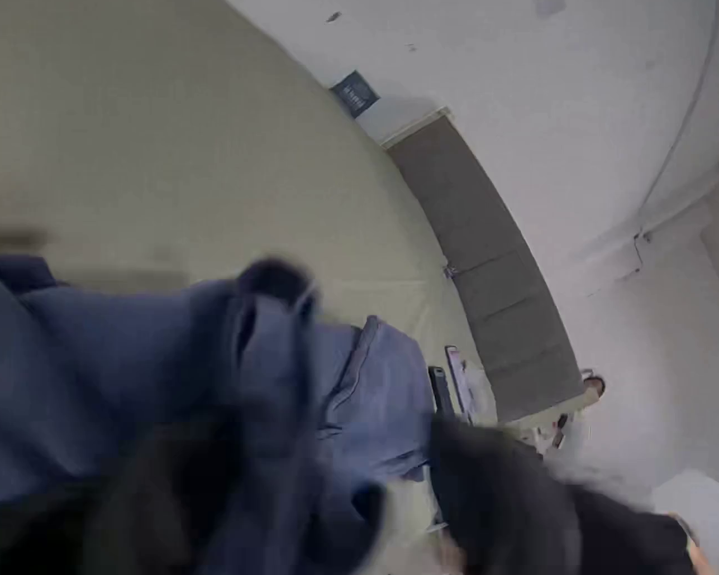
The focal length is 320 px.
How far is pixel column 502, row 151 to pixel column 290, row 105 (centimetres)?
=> 141.7 cm
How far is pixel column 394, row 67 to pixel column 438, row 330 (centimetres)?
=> 93.0 cm
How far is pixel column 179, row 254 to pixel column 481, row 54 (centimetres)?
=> 131.3 cm
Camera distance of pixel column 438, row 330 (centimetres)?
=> 69.3 cm
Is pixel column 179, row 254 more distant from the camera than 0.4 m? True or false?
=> false
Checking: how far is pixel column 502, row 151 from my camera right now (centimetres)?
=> 150.9 cm
